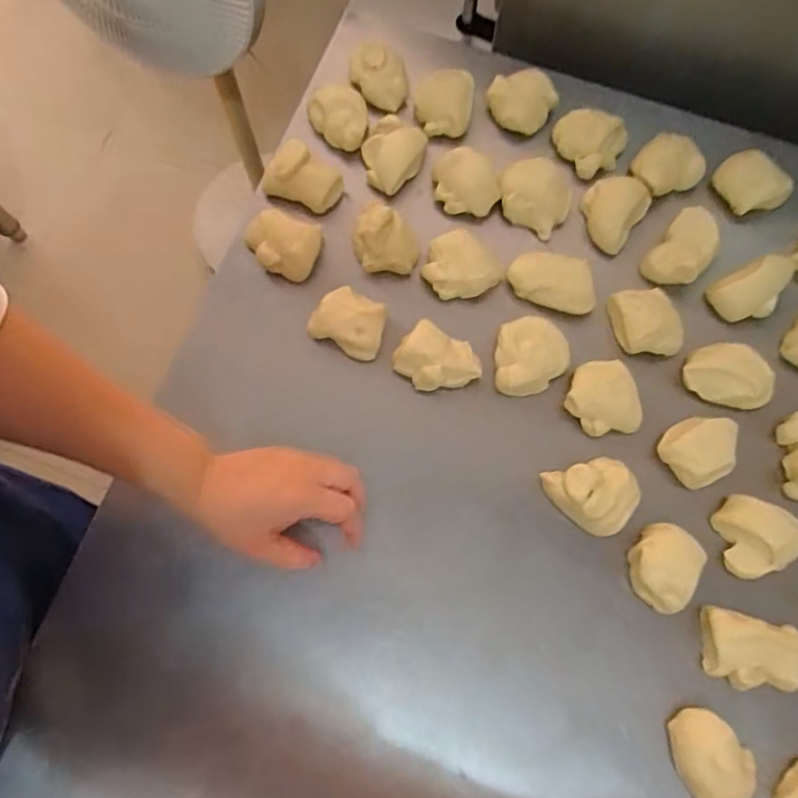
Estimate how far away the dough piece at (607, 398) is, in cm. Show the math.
Opposite edges: (563, 402), (640, 402)
True span ≈ 6.8 cm
Apparent span = 640 − 563 = 77 px
Focal length ≈ 620 px
Distance from the camera = focal length × true span ÷ apparent span = 620 × 6.8 ÷ 77 = 54.8 cm
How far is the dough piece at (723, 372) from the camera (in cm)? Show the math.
Opposite edges: (681, 376), (775, 376)
True span ≈ 8.3 cm
Apparent span = 775 − 681 = 94 px
Distance from the camera = focal length × true span ÷ apparent span = 620 × 8.3 ÷ 94 = 54.7 cm
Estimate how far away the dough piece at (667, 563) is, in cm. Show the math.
Opposite edges: (689, 533), (642, 601)
True span ≈ 6.7 cm
Apparent span = √((689 − 642)² + (601 − 533)²) = 83 px
Distance from the camera = focal length × true span ÷ apparent span = 620 × 6.7 ÷ 83 = 50.0 cm
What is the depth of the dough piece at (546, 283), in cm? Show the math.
Opposite edges: (506, 272), (595, 291)
True span ≈ 8.4 cm
Apparent span = √((595 − 506)² + (291 − 272)²) = 91 px
Distance from the camera = focal length × true span ÷ apparent span = 620 × 8.4 ÷ 91 = 57.2 cm
